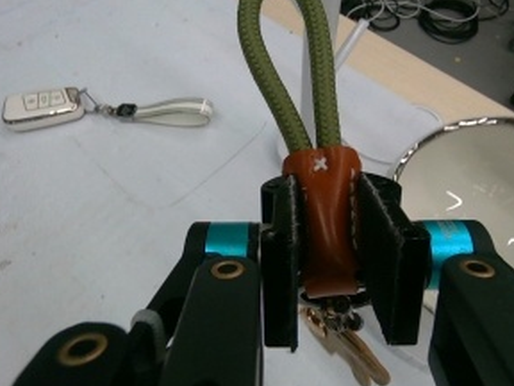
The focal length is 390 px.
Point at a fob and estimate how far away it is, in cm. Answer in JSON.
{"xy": [41, 108], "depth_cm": 34.5}
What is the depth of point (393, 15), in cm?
138.7
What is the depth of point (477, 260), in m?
0.069
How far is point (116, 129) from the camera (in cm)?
35.4
